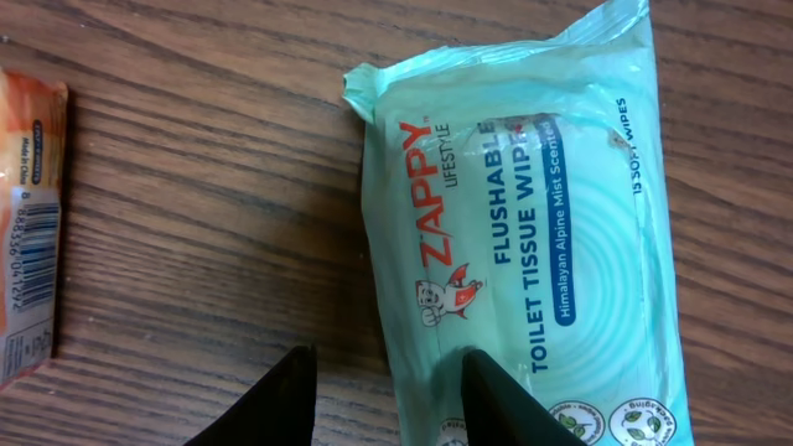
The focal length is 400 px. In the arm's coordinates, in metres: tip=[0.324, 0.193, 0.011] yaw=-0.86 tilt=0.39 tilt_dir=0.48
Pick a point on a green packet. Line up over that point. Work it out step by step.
Green packet: at (516, 211)
Spot straight below the gripper: (390, 362)
Offset right in the image ≈ 0.026 m
Offset up in the image ≈ 0.038 m
Image right, in the arm's axes = (cos(yaw), sin(yaw)) = (cos(-0.86), sin(-0.86)) = (0.652, -0.758)
Image up, in the arm's axes = (-sin(yaw), cos(yaw)) = (0.758, 0.652)
Move = offset right × image right + offset up × image up = 0.026 × (0.652, -0.758) + 0.038 × (0.758, 0.652) = (0.046, 0.005) m
Target = tip + move = (0.324, 0.193) + (0.046, 0.005) = (0.370, 0.198) m
Distance to move = √(0.046² + 0.005²) = 0.046 m
Lined up already (within 0.02 m)? 0.046 ≥ 0.02, so no
